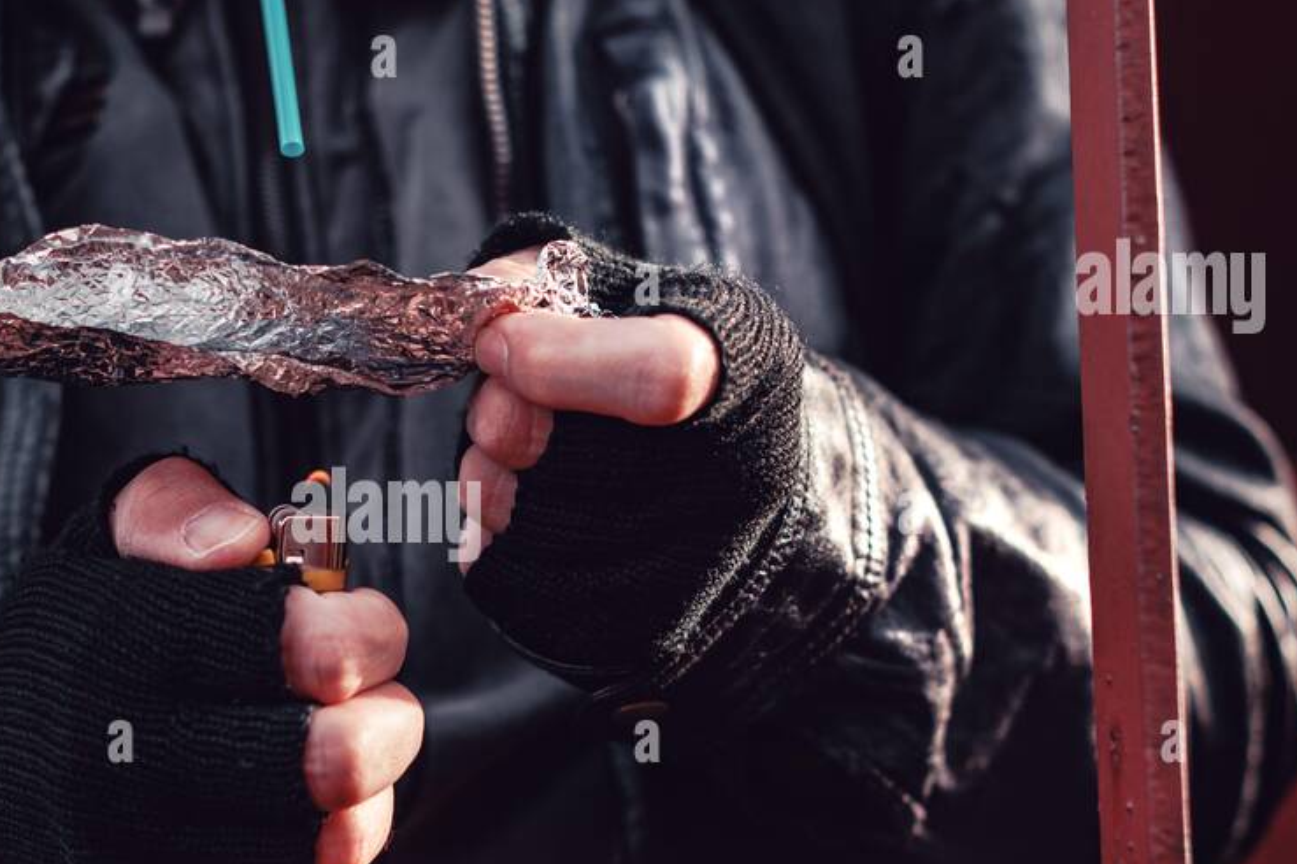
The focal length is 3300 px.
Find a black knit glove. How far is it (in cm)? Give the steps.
Position in the image: (650, 492)
Opposite edges: (590, 689), (718, 273)
Apparent size = sqrt((718 - 590)**2 + (689 - 273)**2) = 435 px
True size ~ 12.3 cm
Depth = focal length * true size / apparent size = 3300 * 12.3 / 435 = 93.3 cm
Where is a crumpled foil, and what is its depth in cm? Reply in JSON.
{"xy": [216, 313], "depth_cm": 91.1}
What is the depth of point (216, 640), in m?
0.914
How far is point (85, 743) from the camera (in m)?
0.946
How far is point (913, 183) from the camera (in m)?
1.272
